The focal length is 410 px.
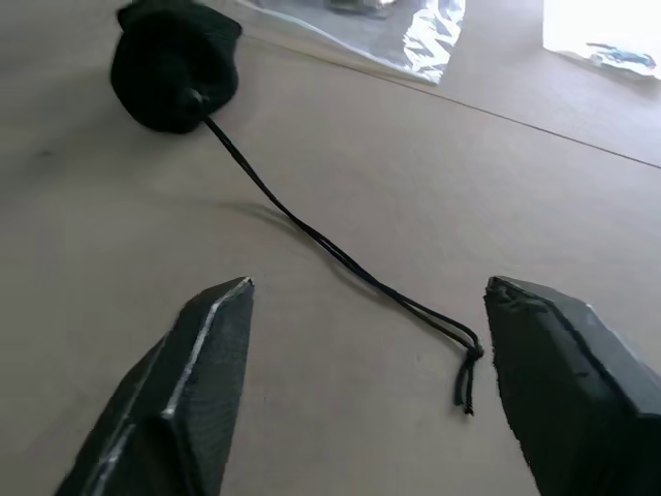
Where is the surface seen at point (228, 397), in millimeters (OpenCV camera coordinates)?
(-19, 29, 78)

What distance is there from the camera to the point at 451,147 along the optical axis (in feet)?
0.88

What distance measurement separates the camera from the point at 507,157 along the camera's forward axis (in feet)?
0.87

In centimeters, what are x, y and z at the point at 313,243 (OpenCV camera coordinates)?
(-0.7, -0.2, 20.2)

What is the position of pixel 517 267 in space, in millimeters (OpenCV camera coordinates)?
(94, 9, 201)

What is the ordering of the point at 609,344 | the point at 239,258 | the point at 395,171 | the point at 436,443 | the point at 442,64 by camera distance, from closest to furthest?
the point at 609,344, the point at 436,443, the point at 239,258, the point at 395,171, the point at 442,64

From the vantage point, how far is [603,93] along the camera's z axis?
331mm

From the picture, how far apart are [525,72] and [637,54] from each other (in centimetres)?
13.8

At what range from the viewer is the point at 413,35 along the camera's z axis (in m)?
0.36

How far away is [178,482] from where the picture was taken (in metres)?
0.06

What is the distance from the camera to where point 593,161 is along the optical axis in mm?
267

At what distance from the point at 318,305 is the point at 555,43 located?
14.74 inches

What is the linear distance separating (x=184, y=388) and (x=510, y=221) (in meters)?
0.21

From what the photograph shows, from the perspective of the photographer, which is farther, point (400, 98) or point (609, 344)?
point (400, 98)

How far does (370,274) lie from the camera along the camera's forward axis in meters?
0.19

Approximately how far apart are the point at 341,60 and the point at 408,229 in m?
0.19

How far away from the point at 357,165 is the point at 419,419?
0.15 metres

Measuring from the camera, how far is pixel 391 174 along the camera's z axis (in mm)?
244

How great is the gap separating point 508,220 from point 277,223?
0.13 meters

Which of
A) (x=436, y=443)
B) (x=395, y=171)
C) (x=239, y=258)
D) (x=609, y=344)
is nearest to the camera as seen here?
(x=609, y=344)

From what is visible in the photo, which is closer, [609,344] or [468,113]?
[609,344]

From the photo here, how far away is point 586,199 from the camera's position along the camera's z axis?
24.1 centimetres
